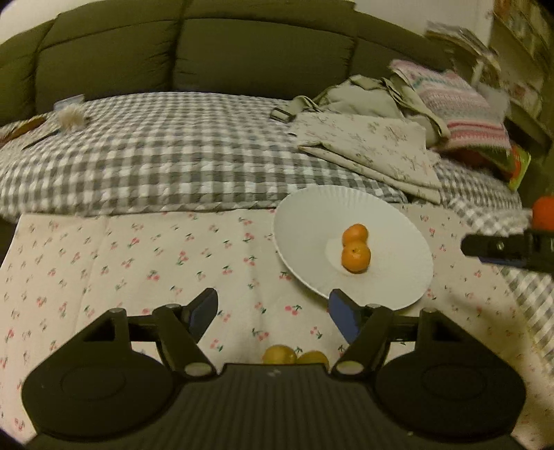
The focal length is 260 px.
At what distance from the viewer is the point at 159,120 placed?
1.493 feet

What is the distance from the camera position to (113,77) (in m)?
0.591

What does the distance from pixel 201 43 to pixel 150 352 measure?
83.8 cm

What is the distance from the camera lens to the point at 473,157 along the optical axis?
561 millimetres

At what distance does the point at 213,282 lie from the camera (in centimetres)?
27.4

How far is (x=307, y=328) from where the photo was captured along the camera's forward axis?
24.9 centimetres

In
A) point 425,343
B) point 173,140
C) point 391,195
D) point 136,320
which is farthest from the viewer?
point 391,195

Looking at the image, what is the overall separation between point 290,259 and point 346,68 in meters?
0.763

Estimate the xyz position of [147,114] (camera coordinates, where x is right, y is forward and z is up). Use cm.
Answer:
(-28.7, 49.1, 27.0)

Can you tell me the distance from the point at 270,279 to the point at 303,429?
249 mm

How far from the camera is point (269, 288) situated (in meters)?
0.280

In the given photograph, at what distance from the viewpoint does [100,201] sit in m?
0.311

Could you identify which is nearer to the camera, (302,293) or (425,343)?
(425,343)

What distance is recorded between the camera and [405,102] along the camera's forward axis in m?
0.562

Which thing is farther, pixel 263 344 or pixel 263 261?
pixel 263 261

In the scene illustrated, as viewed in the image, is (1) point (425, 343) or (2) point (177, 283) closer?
(1) point (425, 343)

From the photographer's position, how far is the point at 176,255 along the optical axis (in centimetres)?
29.3

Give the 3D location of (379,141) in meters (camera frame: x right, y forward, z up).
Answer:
(0.233, 0.509, 0.201)

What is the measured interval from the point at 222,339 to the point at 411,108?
66.3cm

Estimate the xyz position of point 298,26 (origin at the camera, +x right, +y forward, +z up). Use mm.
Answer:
(82, 637, 669)

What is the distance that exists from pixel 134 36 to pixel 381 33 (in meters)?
0.869

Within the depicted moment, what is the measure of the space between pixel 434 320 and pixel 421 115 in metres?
0.617

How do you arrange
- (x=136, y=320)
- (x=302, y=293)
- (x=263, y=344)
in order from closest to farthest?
1. (x=136, y=320)
2. (x=263, y=344)
3. (x=302, y=293)
